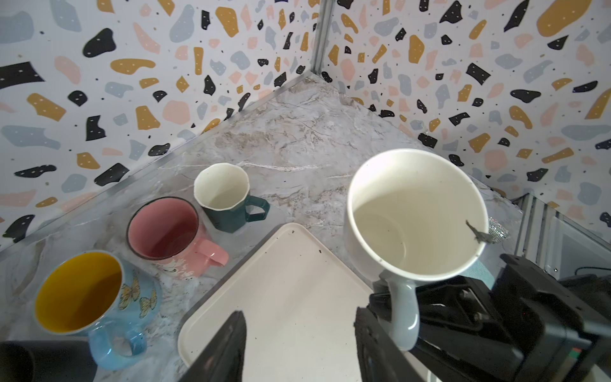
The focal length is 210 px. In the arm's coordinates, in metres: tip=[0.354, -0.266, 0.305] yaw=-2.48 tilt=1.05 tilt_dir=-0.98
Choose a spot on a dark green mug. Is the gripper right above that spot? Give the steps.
Dark green mug: at (221, 190)
Spot straight below the gripper: (276, 344)
Gap right in the picture ≈ -0.112 m
Gap up in the picture ≈ 0.213 m
Picture right, in the arm's axes = (cos(yaw), sin(yaw)) = (cos(-2.48), sin(-2.48)) = (-0.789, -0.614)
Picture up, in the arm's axes = (-sin(yaw), cos(yaw)) = (0.614, -0.789)
Move = gap right * picture right + gap up * picture up = -0.112 * (-0.789, -0.614) + 0.213 * (0.614, -0.789) = (0.219, -0.099) m
Target = tip + move = (0.354, -0.266) + (0.219, -0.099) = (0.573, -0.365) m
Length of the move = sqrt(0.219^2 + (-0.099)^2) = 0.240 m
Lined up (within 0.02 m)? 0.240 >= 0.02, so no
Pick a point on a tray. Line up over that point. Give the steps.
Tray: at (298, 295)
Spot straight below the gripper: (276, 344)
Gap right in the picture ≈ 0.033 m
Gap up in the picture ≈ 0.068 m
Picture right, in the arm's axes = (cos(yaw), sin(yaw)) = (cos(-2.48), sin(-2.48)) = (-0.789, -0.614)
Picture up, in the arm's axes = (-sin(yaw), cos(yaw)) = (0.614, -0.789)
Move = gap right * picture right + gap up * picture up = 0.033 * (-0.789, -0.614) + 0.068 * (0.614, -0.789) = (0.016, -0.074) m
Target = tip + move = (0.354, -0.266) + (0.016, -0.074) = (0.370, -0.340) m
Length of the move = sqrt(0.016^2 + (-0.074)^2) = 0.076 m
Already lined up (within 0.02 m)? 0.076 >= 0.02, so no
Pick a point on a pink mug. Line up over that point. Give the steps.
Pink mug: at (168, 237)
Spot straight below the gripper: (276, 344)
Gap right in the picture ≈ -0.188 m
Gap up in the picture ≈ 0.138 m
Picture right, in the arm's axes = (cos(yaw), sin(yaw)) = (cos(-2.48), sin(-2.48)) = (-0.789, -0.614)
Picture up, in the arm's axes = (-sin(yaw), cos(yaw)) = (0.614, -0.789)
Move = gap right * picture right + gap up * picture up = -0.188 * (-0.789, -0.614) + 0.138 * (0.614, -0.789) = (0.233, 0.007) m
Target = tip + move = (0.354, -0.266) + (0.233, 0.007) = (0.587, -0.259) m
Length of the move = sqrt(0.233^2 + 0.007^2) = 0.233 m
Already lined up (within 0.02 m)? 0.233 >= 0.02, so no
